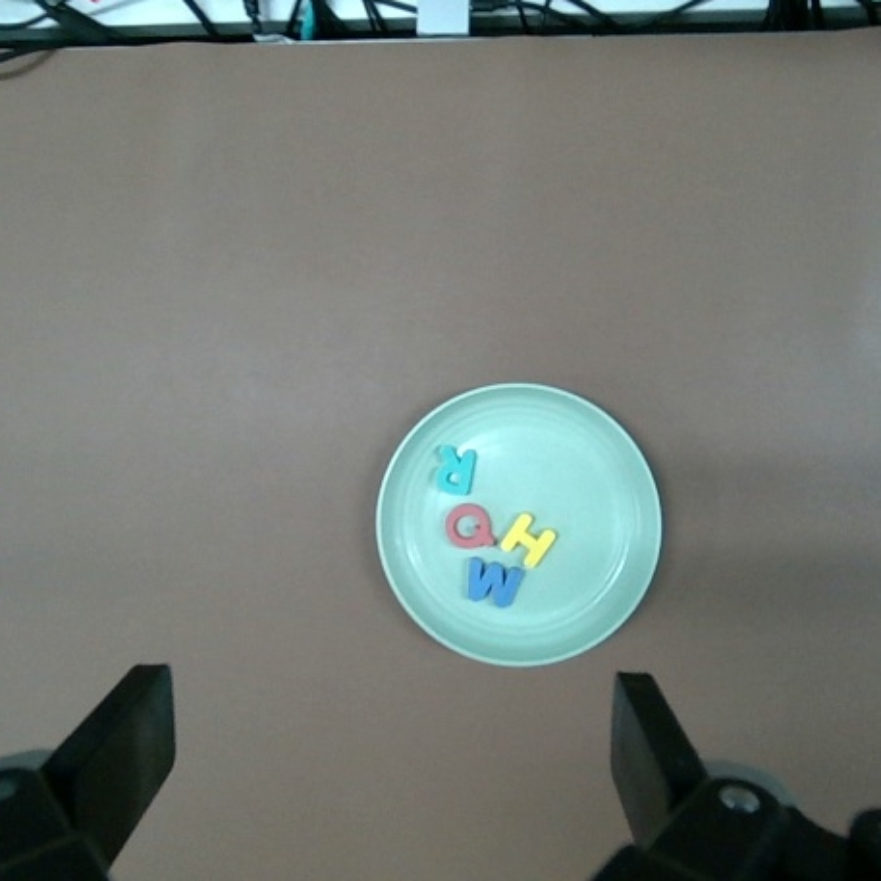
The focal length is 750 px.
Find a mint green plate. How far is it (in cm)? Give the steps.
Pixel: (558, 461)
Endpoints: (376, 525), (660, 525)
Apparent size = 660 - 376 = 284 px
True size ~ 19.9 cm
Depth = focal length * true size / apparent size = 750 * 19.9 / 284 = 52.6 cm
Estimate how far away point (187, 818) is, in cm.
57.1
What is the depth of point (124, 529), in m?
0.577
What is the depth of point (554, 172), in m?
0.548
